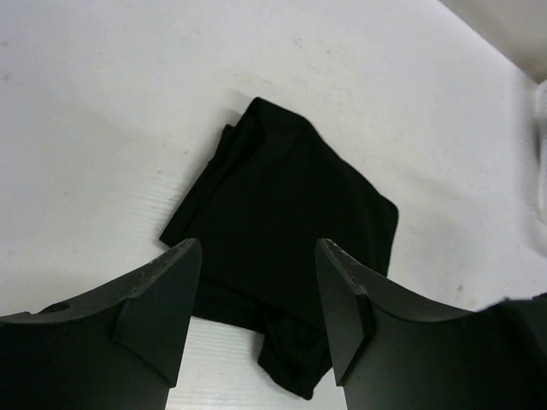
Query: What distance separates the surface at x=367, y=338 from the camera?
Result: Approx. 7.5 cm
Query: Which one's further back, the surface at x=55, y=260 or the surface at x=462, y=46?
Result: The surface at x=462, y=46
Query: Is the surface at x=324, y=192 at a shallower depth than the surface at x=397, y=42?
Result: Yes
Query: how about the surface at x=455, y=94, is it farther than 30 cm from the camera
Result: Yes
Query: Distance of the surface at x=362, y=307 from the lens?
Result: Approx. 7.8 cm
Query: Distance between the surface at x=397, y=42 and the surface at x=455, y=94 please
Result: Approx. 12.9 cm
